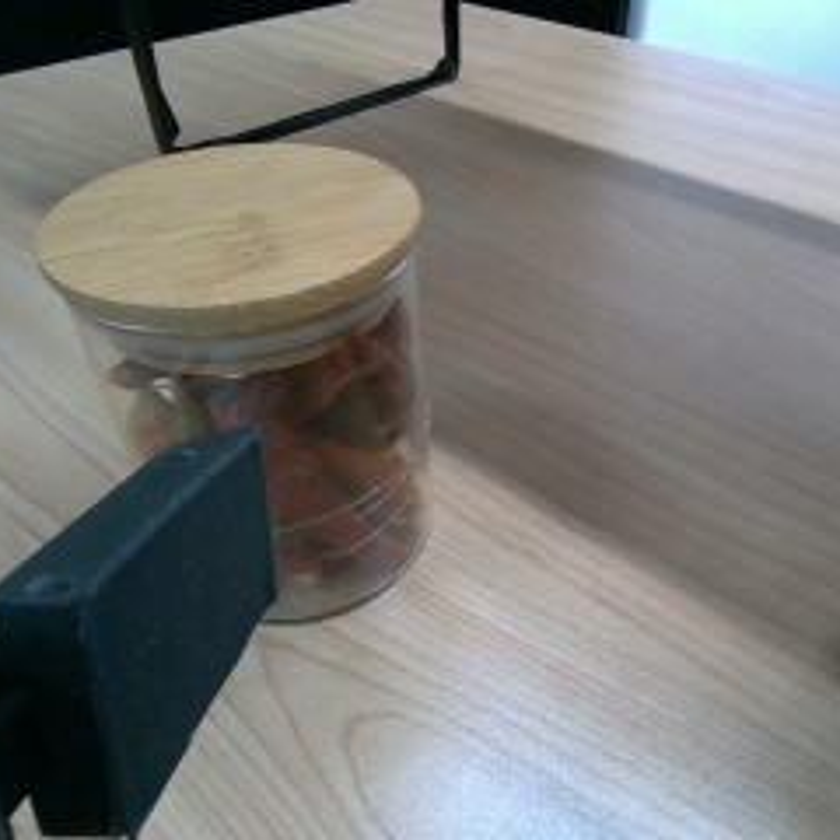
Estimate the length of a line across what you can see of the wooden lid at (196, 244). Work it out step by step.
Physical span ≈ 6.2 cm
Edges: (40, 257), (413, 226)
Span in the image = √((413 − 40)² + (257 − 226)²) = 374 px
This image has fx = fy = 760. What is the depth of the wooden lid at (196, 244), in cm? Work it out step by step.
Depth = focal length × physical span ÷ span in the image = 760 × 6.2 ÷ 374 = 12.6 cm
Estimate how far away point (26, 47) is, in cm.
109.8
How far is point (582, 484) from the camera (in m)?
0.209
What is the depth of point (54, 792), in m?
0.060
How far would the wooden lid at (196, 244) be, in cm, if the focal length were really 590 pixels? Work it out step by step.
Depth = focal length × physical span ÷ span in the image = 590 × 6.2 ÷ 374 = 9.8 cm
